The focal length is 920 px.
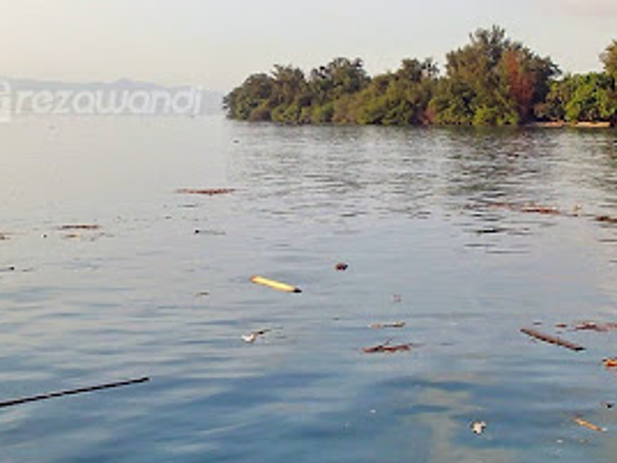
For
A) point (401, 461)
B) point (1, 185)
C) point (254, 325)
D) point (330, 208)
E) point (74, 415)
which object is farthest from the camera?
point (1, 185)

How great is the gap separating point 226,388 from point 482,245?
14550 mm

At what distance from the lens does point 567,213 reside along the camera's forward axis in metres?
33.6

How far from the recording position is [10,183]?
48.6 metres

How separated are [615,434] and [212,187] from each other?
123 feet

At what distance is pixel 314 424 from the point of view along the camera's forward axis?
10699mm

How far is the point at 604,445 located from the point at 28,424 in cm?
650

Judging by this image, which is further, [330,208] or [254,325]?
[330,208]

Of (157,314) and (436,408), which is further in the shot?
(157,314)

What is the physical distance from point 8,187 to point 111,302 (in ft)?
98.0

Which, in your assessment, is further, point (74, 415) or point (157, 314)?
point (157, 314)

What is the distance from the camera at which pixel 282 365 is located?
1327 centimetres

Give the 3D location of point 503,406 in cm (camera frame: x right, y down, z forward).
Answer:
(238, 213, 1121)

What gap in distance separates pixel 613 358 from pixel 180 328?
709cm

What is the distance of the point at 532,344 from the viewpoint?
14262mm

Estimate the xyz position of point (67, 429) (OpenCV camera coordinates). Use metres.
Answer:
(-2.73, 2.26, 10.77)

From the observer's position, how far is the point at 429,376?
12573 mm

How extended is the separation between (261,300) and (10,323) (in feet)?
15.1

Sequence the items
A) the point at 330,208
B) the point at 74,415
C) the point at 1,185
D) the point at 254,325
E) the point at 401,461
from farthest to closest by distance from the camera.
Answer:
1. the point at 1,185
2. the point at 330,208
3. the point at 254,325
4. the point at 74,415
5. the point at 401,461

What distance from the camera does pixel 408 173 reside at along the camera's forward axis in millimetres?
56813

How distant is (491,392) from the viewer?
1177cm

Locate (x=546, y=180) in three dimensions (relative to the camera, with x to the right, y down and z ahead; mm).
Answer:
(13330, -2833, 50878)

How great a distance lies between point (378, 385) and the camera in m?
12.2
